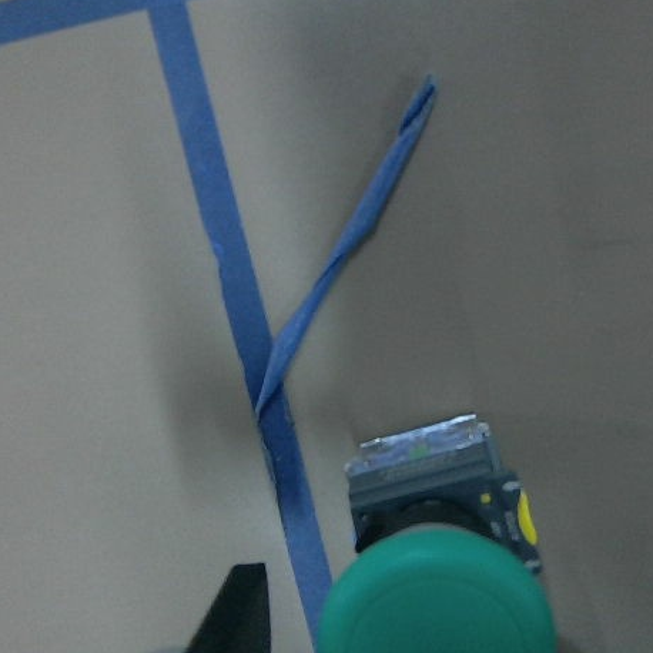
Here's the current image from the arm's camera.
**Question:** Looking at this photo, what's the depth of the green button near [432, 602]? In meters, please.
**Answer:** The depth is 0.102 m.

